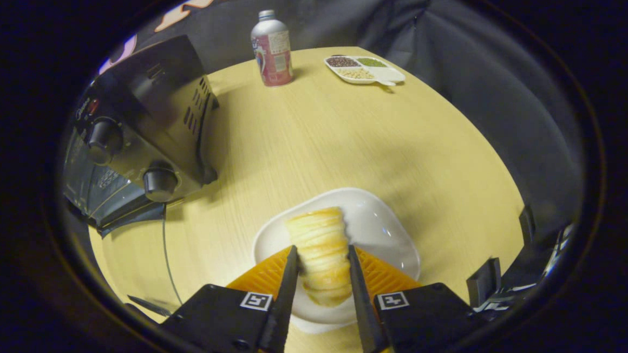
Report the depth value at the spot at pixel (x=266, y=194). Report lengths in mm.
~182 mm

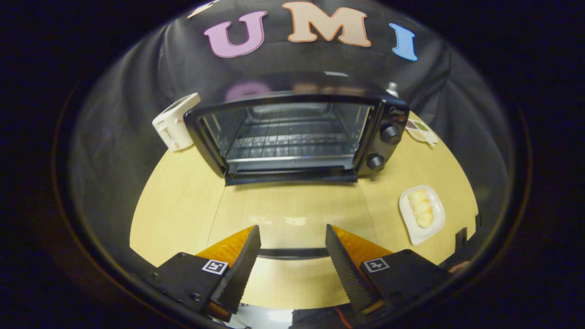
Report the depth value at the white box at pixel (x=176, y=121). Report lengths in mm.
~282 mm

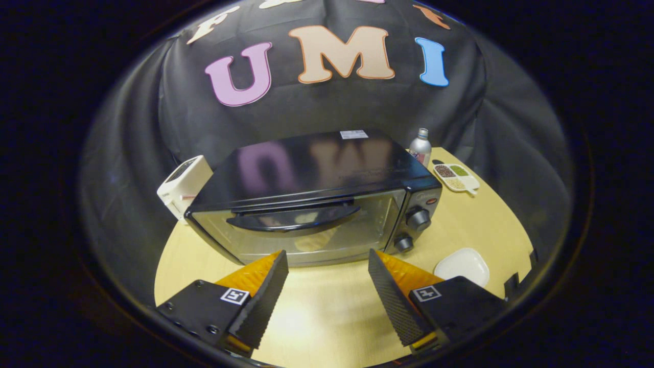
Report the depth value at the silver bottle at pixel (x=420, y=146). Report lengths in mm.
~386 mm

